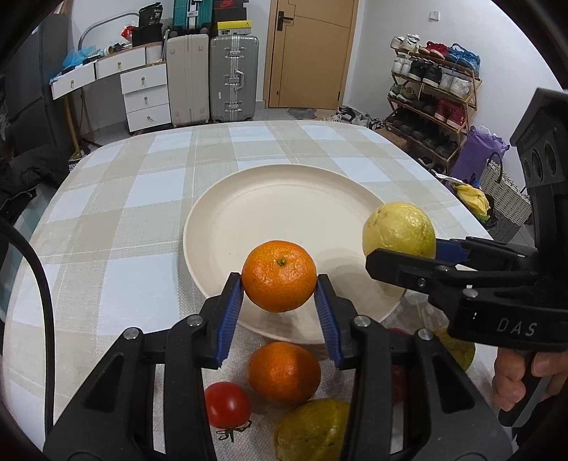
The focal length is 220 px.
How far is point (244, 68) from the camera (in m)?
1.59
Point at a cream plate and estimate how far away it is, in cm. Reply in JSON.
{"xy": [310, 207], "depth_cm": 26.8}
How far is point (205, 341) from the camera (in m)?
0.07
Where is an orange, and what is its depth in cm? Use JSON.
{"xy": [279, 271], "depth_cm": 11.1}
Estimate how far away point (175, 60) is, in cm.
129.2
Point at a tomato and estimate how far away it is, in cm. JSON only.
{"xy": [227, 404], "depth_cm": 9.6}
